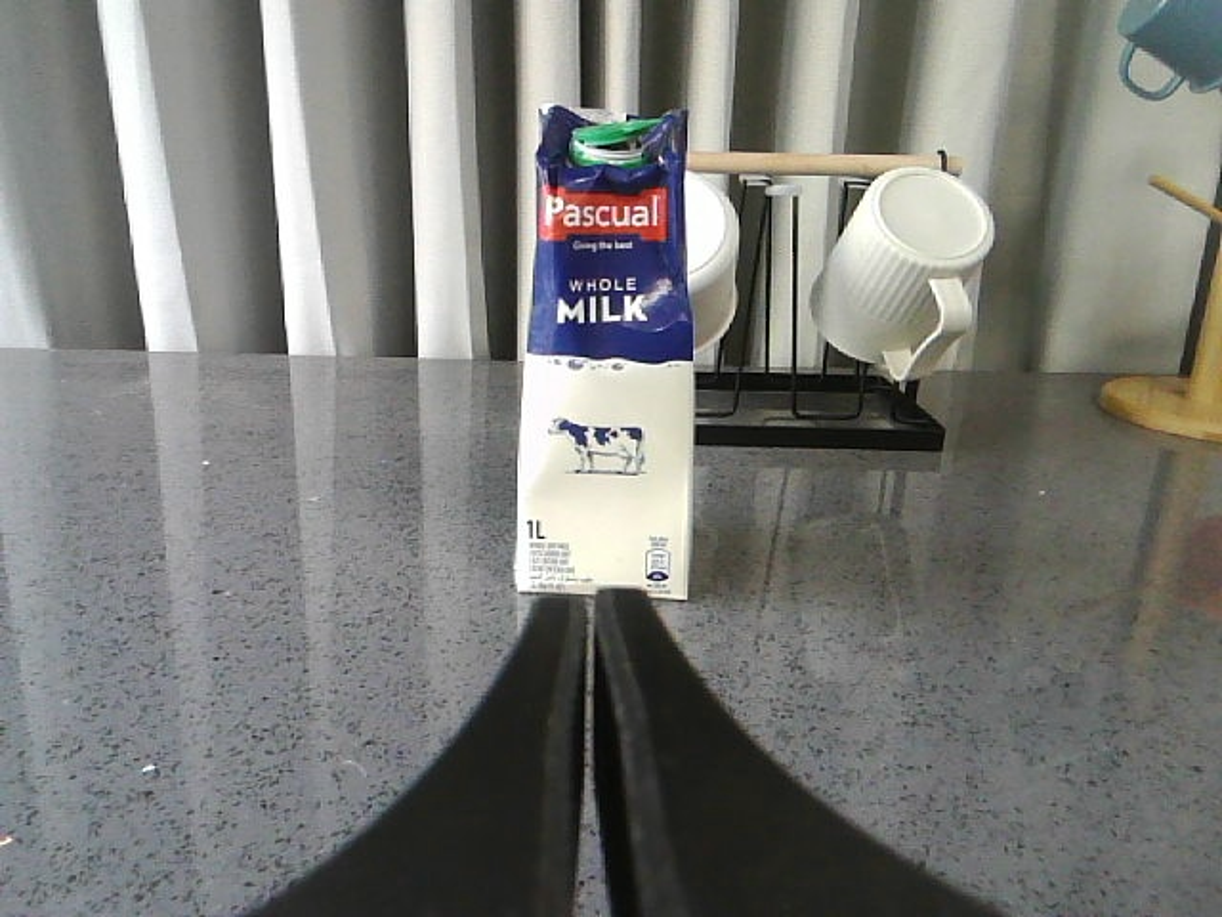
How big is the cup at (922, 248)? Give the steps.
True size: about 11.8 cm
Opposite edges: (862, 360), (958, 182)
Size in pixels = sqrt((958 - 862)^2 + (360 - 182)^2) = 202 px
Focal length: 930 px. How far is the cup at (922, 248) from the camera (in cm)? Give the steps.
Distance = focal length * true size / size in pixels = 930 * 11.8 / 202 = 54.3 cm
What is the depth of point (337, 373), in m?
0.733
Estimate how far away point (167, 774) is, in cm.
29.9
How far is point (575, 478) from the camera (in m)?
0.384
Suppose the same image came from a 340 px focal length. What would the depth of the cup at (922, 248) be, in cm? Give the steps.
Distance = focal length * true size / size in pixels = 340 * 11.8 / 202 = 19.9 cm
